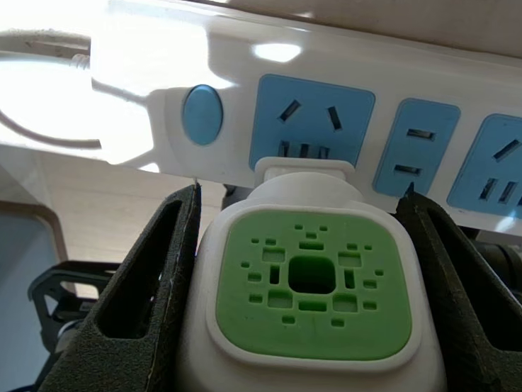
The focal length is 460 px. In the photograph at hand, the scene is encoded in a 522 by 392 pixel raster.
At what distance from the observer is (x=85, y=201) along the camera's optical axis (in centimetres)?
121.1

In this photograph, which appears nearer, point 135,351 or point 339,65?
point 135,351

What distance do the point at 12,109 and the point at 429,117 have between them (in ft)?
0.549

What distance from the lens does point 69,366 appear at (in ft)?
0.220

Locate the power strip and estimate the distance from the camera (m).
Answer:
(344, 113), 0.150 m

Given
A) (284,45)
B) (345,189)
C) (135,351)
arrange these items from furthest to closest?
1. (284,45)
2. (345,189)
3. (135,351)

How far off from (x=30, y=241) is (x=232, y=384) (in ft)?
4.108

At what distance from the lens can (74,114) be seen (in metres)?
0.195

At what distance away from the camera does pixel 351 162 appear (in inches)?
6.25

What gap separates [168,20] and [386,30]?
6.9 centimetres

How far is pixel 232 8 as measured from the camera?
0.156 m

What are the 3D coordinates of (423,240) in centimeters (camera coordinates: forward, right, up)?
(9.6, 3.4, -0.9)

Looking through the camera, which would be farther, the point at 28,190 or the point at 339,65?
the point at 28,190

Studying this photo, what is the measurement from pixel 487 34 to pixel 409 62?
0.028 metres

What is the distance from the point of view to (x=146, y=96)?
0.514ft

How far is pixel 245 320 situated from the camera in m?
0.075

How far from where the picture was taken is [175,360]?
76 millimetres

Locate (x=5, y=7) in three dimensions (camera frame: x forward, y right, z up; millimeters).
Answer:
(170, -93, 68)
